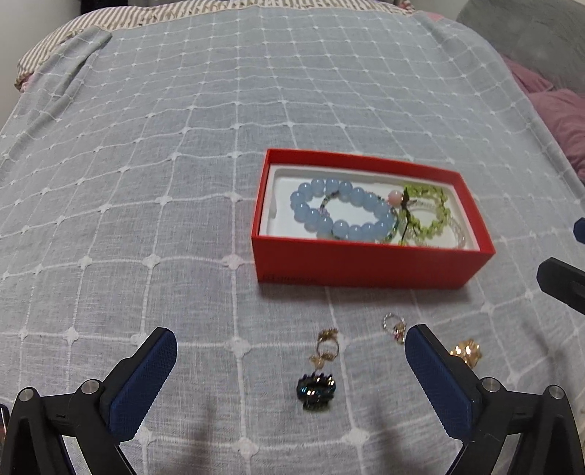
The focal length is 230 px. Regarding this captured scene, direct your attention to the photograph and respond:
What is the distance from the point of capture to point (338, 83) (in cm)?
45.4

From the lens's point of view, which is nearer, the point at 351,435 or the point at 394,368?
the point at 351,435

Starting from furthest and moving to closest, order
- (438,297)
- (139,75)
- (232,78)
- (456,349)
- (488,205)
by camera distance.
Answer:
(139,75), (232,78), (488,205), (438,297), (456,349)

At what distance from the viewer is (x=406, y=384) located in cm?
15.7

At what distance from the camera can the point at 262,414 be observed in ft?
0.470

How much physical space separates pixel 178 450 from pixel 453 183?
0.309m

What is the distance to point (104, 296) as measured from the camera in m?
0.179

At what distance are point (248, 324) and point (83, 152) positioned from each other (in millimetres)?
378

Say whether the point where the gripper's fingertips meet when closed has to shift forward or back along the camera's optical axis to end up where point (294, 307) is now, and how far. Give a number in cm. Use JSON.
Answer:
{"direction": "forward", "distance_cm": 6.0}

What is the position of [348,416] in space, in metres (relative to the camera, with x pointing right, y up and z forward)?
(0.036, -0.110, 0.145)

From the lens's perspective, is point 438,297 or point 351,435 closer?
point 351,435

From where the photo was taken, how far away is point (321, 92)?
0.412 metres

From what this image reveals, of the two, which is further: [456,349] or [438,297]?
[438,297]

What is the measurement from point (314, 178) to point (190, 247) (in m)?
0.119

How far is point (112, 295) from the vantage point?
181mm

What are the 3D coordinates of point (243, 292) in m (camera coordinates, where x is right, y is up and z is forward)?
(-0.036, -0.035, 0.194)

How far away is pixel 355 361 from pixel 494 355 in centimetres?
12.7

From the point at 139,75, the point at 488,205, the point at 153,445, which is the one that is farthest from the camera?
the point at 139,75

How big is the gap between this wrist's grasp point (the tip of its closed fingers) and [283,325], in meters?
0.055

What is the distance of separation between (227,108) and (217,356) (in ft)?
1.136

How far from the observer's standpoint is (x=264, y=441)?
132mm

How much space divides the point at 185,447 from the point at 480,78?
84.3 cm

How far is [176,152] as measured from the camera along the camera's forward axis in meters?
0.291

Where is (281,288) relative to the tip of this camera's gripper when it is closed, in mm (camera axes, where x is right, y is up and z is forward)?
(-8, 2, 68)

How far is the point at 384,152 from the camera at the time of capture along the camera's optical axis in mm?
311

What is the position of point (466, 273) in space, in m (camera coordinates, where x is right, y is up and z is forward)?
(0.139, -0.023, 0.181)

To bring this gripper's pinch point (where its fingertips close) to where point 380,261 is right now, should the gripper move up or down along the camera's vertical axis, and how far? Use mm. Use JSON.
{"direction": "up", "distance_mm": 24}
